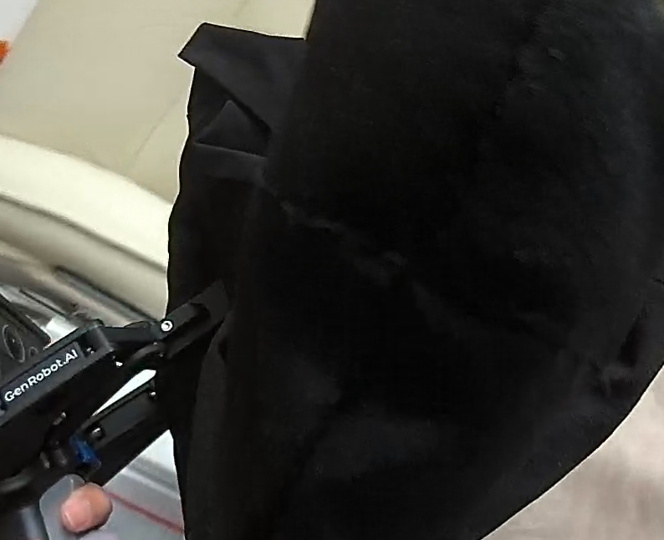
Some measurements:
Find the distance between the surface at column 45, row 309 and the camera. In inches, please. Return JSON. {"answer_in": 19.5}
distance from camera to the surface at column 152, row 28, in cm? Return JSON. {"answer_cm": 50.3}
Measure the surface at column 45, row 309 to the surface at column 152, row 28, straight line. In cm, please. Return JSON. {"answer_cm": 33.0}
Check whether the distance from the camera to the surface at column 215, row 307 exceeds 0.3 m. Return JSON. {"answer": false}
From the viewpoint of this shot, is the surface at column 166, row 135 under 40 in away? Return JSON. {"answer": true}
